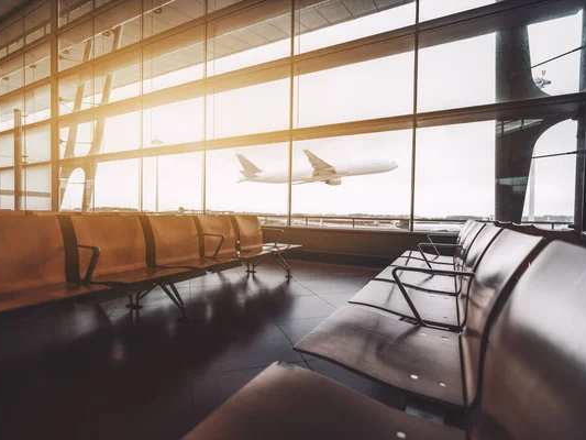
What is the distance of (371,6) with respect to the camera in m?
6.74

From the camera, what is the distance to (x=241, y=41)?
8273 mm

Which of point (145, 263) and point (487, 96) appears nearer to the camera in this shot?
point (145, 263)

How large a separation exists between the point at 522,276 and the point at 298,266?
14.4 feet

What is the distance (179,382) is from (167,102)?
296 inches

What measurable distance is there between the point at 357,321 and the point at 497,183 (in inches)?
195

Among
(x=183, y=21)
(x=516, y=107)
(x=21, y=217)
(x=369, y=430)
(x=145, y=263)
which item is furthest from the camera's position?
(x=183, y=21)

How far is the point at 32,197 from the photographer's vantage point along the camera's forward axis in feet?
31.5

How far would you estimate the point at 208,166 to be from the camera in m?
6.64

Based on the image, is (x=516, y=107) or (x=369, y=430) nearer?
(x=369, y=430)

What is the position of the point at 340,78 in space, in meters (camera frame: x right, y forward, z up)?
(0.95, 6.08, 2.87)

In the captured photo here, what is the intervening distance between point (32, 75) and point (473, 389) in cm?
1571

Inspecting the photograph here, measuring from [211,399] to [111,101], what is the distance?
31.1ft

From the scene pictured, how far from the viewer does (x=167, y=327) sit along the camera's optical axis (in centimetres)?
233

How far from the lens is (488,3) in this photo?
4.68 m

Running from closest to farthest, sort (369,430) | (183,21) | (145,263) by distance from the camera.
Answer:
1. (369,430)
2. (145,263)
3. (183,21)

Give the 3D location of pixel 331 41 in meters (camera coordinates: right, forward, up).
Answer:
(0.72, 5.72, 3.42)

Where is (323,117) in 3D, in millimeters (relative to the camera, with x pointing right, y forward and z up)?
(562, 5576, 1921)

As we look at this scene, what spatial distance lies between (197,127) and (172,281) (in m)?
5.19

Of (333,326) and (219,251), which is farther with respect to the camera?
(219,251)

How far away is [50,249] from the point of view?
210 cm

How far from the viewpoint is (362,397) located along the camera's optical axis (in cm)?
80

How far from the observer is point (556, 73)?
435 cm
